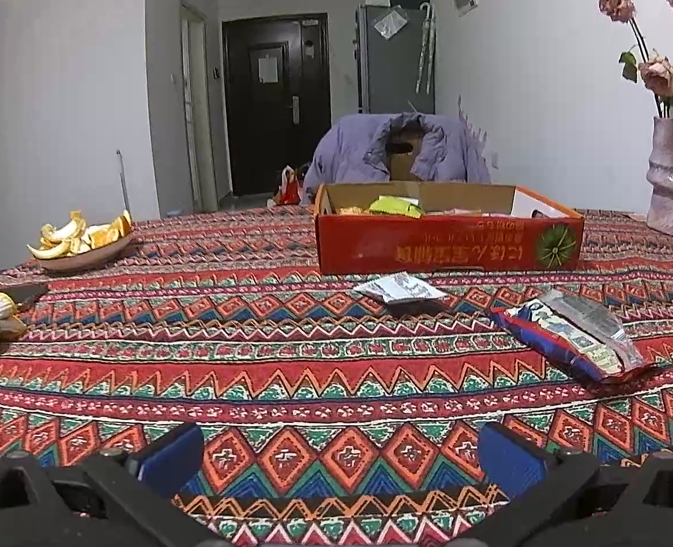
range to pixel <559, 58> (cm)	127.3
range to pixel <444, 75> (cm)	273.1
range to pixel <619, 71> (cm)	95.0
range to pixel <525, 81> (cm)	157.5
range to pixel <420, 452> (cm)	23.0
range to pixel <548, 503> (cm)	6.6
